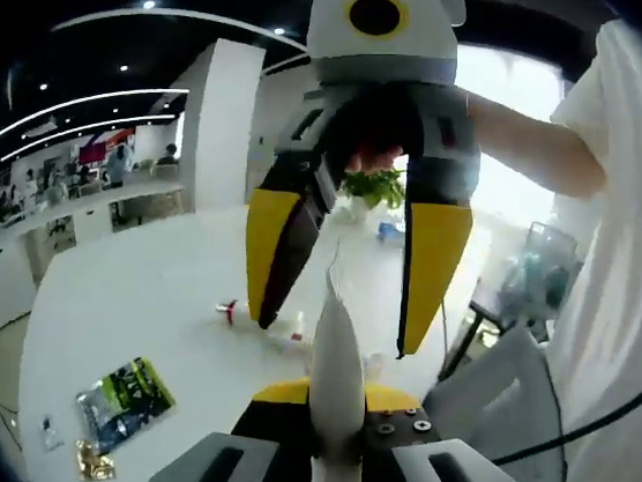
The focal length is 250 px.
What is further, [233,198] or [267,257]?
[233,198]

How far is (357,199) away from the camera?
1104 millimetres

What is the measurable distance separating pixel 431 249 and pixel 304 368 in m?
0.313

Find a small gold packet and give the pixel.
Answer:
(92, 461)

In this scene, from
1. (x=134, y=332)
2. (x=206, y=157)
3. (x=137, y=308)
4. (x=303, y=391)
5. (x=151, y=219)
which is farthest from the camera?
(x=151, y=219)

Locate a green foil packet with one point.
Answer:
(127, 391)

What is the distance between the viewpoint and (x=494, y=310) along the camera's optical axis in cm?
94.3

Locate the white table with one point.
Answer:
[132,304]

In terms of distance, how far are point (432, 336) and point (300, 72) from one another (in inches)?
140.95

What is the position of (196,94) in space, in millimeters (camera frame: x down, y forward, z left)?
(-1707, 2158, 1425)

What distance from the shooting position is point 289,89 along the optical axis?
2.982 metres

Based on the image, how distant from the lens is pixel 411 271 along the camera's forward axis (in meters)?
0.069

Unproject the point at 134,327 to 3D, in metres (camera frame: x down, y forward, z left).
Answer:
(0.143, 0.333, 0.349)

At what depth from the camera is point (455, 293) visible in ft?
1.898

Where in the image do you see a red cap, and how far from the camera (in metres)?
[229, 312], 0.375 metres

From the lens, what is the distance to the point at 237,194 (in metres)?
2.828

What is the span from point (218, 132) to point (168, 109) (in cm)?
276.6

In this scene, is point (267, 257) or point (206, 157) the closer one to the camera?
point (267, 257)

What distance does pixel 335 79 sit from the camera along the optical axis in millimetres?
112

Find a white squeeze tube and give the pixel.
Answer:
[336,350]

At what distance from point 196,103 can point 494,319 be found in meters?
3.187

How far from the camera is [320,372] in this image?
66 millimetres
